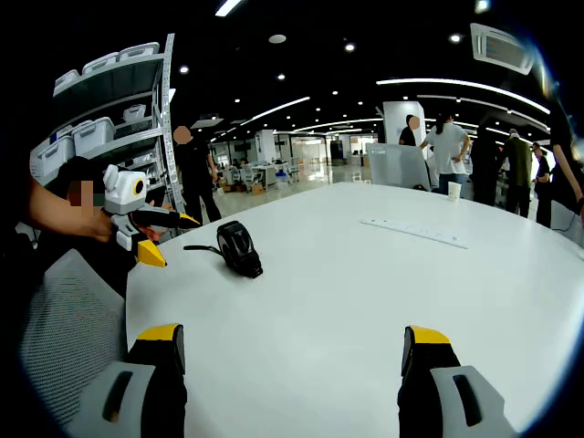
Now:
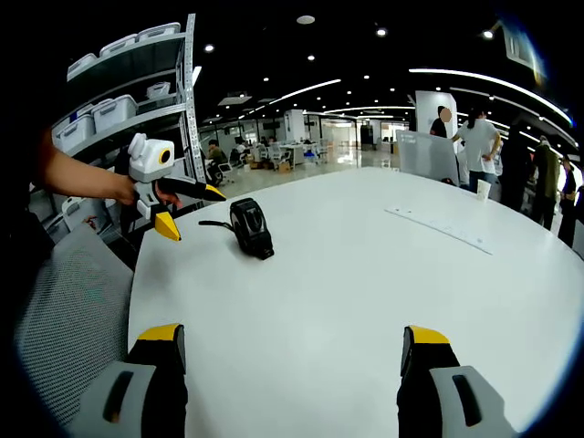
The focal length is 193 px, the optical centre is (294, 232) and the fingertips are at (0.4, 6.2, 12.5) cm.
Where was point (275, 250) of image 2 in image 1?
[263, 269]
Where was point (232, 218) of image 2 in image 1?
[219, 241]
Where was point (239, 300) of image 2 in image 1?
[235, 317]
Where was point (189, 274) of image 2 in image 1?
[181, 297]
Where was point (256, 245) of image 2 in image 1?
[246, 265]
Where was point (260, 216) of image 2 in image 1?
[247, 237]
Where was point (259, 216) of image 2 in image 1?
[247, 237]
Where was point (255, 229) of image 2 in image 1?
[244, 250]
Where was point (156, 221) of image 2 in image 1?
[138, 249]
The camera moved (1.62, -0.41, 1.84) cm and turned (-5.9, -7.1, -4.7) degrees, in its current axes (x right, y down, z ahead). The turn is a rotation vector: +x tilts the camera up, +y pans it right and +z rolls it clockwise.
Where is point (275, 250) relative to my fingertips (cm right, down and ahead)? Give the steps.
In image 1: (263, 269)
Lens distortion: small
Without the rotation = (263, 269) rotated by (5.9, 7.1, 4.7) degrees = (285, 247)
Parallax in x = 285 - 275 = 10 px
Pixels from centre = 285 - 294 = -9 px
Depth = (focal length * move right - pixels from centre * move ahead) / parallax = (193 * 1.62 - (-9) * 1.84) / 10 = (312.66 - (-16.56)) / 10 = 329.22 / 10 = 32.9 cm
Right of the camera = (x - centre x) * depth / focal length = (275 - 294) * 32.9 / 193 = -3.2 cm
Down from the camera = (y - centre y) * depth / focal length = (250 - 232) * 32.9 / 193 = 3.1 cm
From the fingertips = (right, down, depth) - fingertips = (-3.2, 3.1, 32.9) - (0.4, 6.2, 12.5) = (-3.6, -3.1, 20.4) cm
Between the fingers? no
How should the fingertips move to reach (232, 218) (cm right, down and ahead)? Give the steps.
In image 1: (219, 241)
Lens distortion: too large to triangulate
Depth by eye ~ 34.3 cm
Right of the camera ~ -11.5 cm
Down from the camera ~ -2.7 cm
From the fingertips = (right, down, depth) - fingertips = (-11.5, -2.7, 34.3) - (0.4, 6.2, 12.5) = (-11.9, -8.9, 21.8) cm
Between the fingers? no
